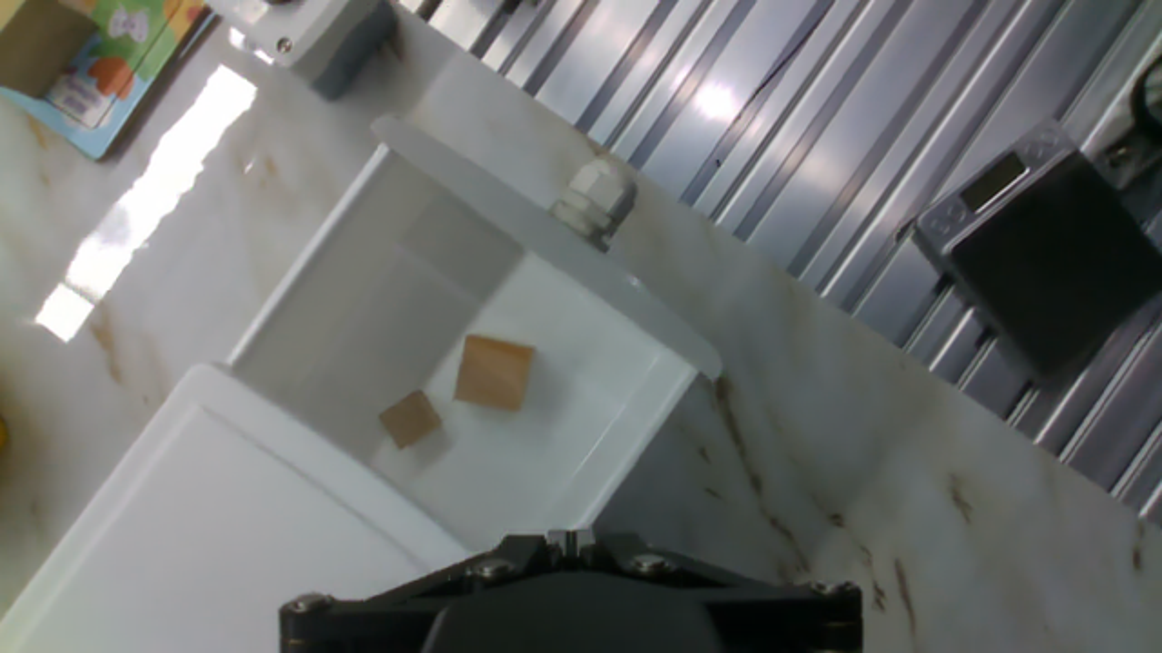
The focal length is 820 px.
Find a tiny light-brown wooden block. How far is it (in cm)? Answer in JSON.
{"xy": [498, 361], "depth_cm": 36.8}
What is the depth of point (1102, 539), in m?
0.503
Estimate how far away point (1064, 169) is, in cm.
49.2
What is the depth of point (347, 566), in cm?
30.3
